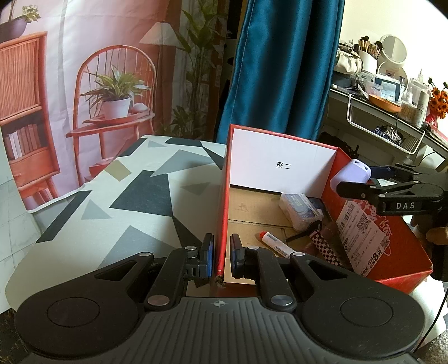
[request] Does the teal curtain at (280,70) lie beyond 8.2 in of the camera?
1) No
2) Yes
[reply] 2)
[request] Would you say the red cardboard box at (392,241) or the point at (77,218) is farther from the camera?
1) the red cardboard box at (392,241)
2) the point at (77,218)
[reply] 2)
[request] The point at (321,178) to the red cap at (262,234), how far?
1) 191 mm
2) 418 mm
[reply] 1)
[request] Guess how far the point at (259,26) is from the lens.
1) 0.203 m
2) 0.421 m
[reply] 2)
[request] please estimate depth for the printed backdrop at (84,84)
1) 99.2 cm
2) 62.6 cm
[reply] 2)
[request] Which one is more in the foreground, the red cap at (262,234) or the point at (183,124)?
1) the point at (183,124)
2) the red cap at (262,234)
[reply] 2)
